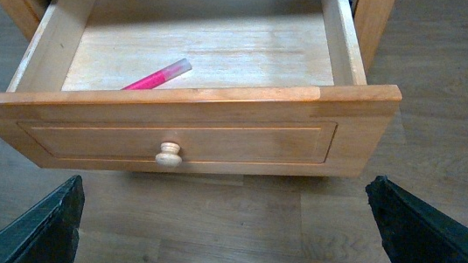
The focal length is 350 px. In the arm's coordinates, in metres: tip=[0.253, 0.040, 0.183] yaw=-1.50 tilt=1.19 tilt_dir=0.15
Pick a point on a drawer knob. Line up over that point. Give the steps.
Drawer knob: at (169, 158)
Spot straight below the gripper: below the picture
Error right in the picture: about -0.064 m
Error up in the picture: about 0.113 m
Picture right, in the arm's axes = (cos(yaw), sin(yaw)) = (cos(-1.50), sin(-1.50)) = (0.071, -0.997)
Picture up, in the arm's axes = (-sin(yaw), cos(yaw)) = (0.997, 0.071)
Move = error right * picture right + error up * picture up = -0.064 * (0.071, -0.997) + 0.113 * (0.997, 0.071) = (0.108, 0.072) m
New position = tip + move = (0.253, 0.040) + (0.108, 0.072) = (0.361, 0.112) m
Distance to move = sqrt(0.108^2 + 0.072^2) = 0.130 m
Lined up before moving (within 0.02 m)? 0.130 >= 0.02, so no
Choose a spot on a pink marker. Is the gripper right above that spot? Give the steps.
Pink marker: at (172, 71)
Spot straight below the gripper: below the picture
Error right in the picture: about -0.071 m
Error up in the picture: about 0.243 m
Picture right, in the arm's axes = (cos(yaw), sin(yaw)) = (cos(-1.50), sin(-1.50)) = (0.071, -0.997)
Picture up, in the arm's axes = (-sin(yaw), cos(yaw)) = (0.997, 0.071)
Move = error right * picture right + error up * picture up = -0.071 * (0.071, -0.997) + 0.243 * (0.997, 0.071) = (0.237, 0.088) m
New position = tip + move = (0.253, 0.040) + (0.237, 0.088) = (0.490, 0.128) m
Distance to move = sqrt(0.237^2 + 0.088^2) = 0.253 m
Lined up (within 0.02 m)? 0.253 >= 0.02, so no
